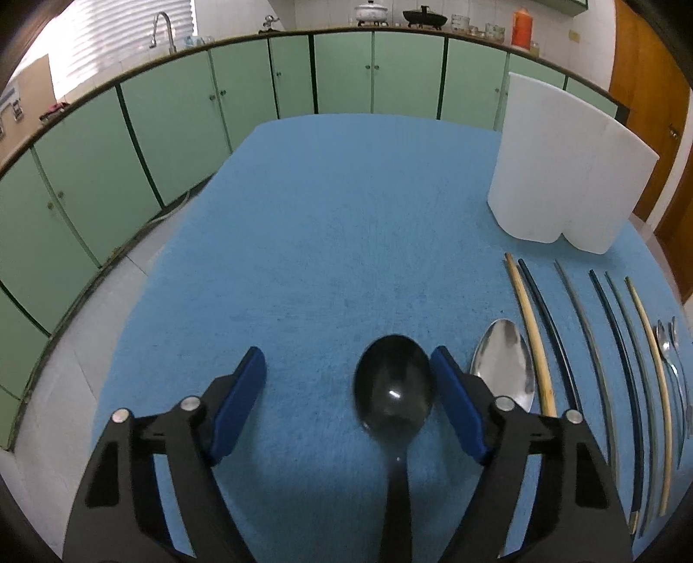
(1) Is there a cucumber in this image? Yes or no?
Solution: No
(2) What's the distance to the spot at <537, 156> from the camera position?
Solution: Somewhere near 13.1 cm.
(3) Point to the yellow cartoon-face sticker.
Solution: I don't see any yellow cartoon-face sticker in this image.
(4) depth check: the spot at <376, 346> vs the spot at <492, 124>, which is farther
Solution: The spot at <492, 124> sits farther back.
